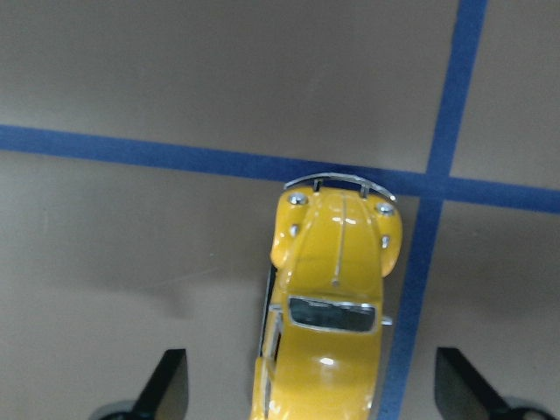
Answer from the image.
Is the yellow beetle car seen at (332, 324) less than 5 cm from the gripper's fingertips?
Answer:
Yes
